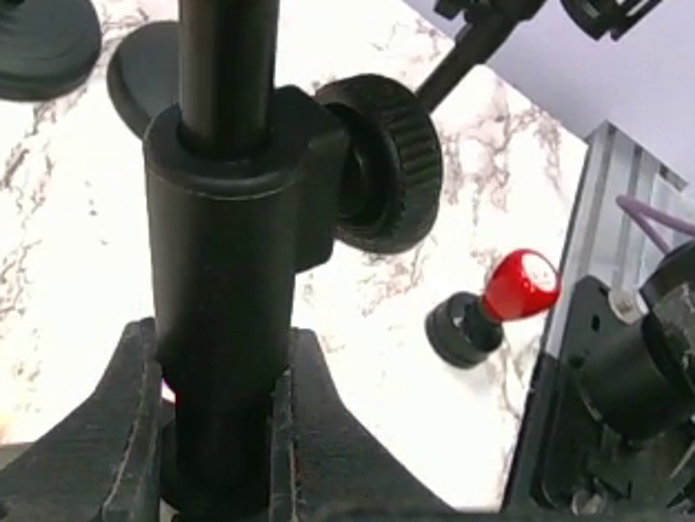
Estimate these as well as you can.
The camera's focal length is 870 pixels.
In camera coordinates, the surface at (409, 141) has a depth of 4 inches.
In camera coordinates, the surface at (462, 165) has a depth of 25 inches.
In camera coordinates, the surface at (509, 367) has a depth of 21 inches.
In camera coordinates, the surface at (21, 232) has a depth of 16 inches.
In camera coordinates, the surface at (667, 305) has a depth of 19 inches.
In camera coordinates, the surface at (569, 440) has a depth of 20 inches.
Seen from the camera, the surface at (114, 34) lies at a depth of 20 inches.
